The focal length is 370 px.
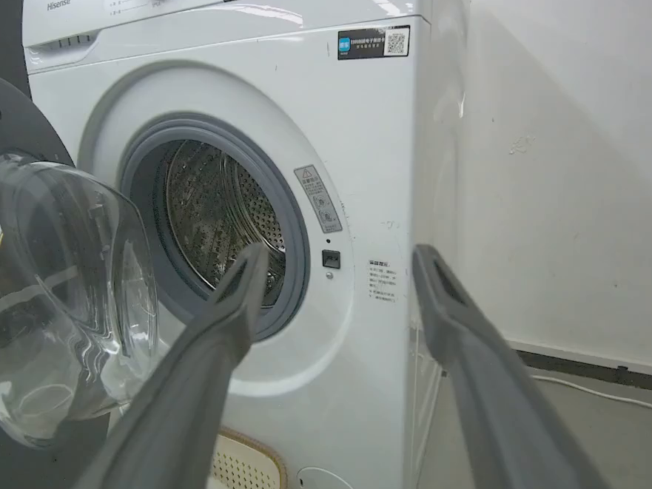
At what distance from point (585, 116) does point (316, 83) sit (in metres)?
0.62

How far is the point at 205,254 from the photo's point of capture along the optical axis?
2.150 feet

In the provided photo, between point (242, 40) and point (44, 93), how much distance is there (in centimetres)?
39.1

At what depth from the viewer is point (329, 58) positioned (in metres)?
0.34

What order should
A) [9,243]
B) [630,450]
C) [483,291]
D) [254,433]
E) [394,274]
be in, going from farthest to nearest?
[483,291], [630,450], [254,433], [394,274], [9,243]

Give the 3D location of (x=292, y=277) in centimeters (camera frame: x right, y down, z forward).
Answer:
(-4.3, 4.2, 46.7)

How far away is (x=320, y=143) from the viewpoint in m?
0.37

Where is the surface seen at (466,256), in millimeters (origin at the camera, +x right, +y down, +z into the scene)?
(344, 28, 891)

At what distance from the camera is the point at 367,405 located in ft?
1.52

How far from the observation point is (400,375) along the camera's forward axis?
1.397 ft

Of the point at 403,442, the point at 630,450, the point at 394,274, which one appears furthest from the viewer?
the point at 630,450

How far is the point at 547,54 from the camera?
68.2 centimetres

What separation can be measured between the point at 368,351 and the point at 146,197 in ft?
1.38

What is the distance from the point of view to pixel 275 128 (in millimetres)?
404

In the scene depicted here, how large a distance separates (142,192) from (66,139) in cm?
14.0

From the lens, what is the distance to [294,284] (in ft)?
1.55

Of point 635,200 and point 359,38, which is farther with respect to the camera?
point 635,200

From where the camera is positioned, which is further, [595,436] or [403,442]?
[595,436]

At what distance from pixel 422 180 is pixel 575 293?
67.0cm

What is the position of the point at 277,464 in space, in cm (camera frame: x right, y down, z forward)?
(-7.3, 32.8, 55.0)

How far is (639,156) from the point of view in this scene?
2.214 ft

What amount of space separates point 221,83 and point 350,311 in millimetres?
302

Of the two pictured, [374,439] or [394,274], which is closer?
[394,274]
